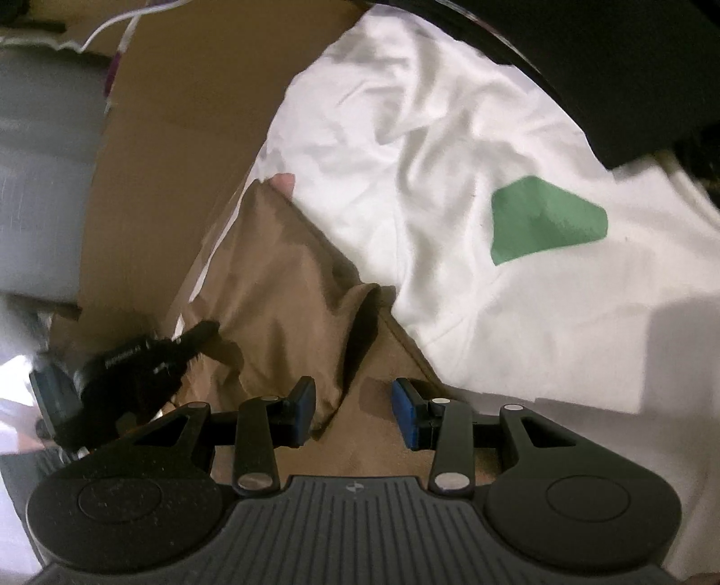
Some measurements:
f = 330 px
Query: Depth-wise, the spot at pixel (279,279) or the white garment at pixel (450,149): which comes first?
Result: The white garment.
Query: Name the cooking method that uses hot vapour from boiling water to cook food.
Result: Steaming
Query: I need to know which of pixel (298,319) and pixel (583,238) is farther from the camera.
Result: Pixel (298,319).
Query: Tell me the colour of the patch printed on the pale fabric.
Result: The patch is green.
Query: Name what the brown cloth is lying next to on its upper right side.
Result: White fabric
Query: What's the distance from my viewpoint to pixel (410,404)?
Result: Approx. 103 mm.
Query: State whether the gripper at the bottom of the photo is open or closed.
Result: The gripper is open.
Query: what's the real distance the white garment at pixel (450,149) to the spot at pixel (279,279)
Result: Approx. 155 mm.
